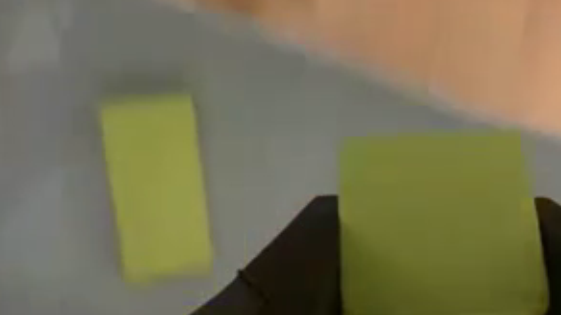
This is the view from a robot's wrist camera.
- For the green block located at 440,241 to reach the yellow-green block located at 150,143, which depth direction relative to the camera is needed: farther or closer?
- farther
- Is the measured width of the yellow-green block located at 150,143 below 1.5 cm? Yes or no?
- no
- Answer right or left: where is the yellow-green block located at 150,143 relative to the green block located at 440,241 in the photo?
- left
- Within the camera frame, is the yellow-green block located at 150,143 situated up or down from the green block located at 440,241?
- up
